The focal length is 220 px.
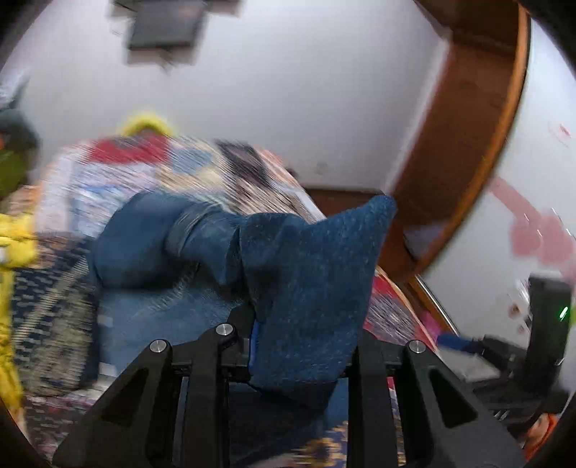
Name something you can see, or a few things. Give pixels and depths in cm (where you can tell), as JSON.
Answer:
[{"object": "yellow garment", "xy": [14, 234]}, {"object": "green light", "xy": [564, 313]}, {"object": "blue denim jacket", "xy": [309, 281]}, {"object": "patchwork bed cover", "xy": [119, 172], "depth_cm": 38.9}]

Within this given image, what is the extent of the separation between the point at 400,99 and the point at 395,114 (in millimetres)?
148

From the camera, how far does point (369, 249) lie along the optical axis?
0.07 m

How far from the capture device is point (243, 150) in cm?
64.3

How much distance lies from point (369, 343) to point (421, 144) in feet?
7.05

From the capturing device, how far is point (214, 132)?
3.874ft

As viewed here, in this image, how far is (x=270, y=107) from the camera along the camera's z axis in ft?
3.96

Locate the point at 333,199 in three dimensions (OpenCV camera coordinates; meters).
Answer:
(0.385, -0.286, 1.836)

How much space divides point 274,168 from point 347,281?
65.4 centimetres

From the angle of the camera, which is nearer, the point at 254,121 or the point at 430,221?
the point at 254,121

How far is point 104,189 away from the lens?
1.163ft

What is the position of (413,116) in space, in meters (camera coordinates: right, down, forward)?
(1.170, -1.087, 1.630)

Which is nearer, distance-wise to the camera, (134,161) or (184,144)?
(134,161)

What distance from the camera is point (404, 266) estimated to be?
1.37 meters

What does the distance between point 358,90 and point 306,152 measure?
0.61 metres

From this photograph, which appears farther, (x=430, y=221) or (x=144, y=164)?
(x=430, y=221)

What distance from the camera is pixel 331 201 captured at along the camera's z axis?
1780mm

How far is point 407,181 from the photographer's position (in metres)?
1.86
